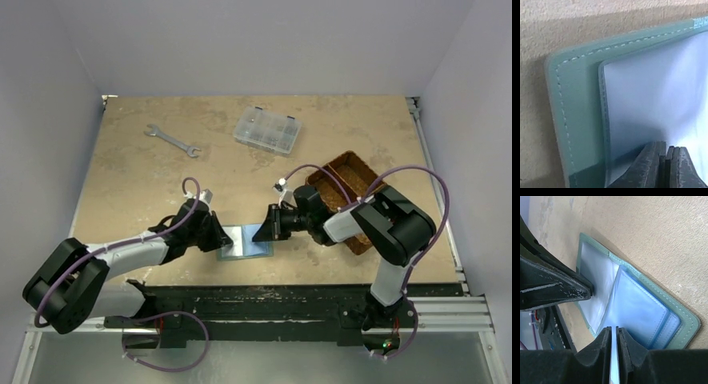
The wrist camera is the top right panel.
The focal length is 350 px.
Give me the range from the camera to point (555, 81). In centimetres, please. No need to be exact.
13 centimetres
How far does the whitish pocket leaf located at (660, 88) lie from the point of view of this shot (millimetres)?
143 millimetres
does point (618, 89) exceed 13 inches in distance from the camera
no
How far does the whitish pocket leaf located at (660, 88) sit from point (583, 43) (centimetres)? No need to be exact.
4 centimetres
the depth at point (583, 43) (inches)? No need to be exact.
5 inches
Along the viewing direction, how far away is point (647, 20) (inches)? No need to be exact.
5 inches
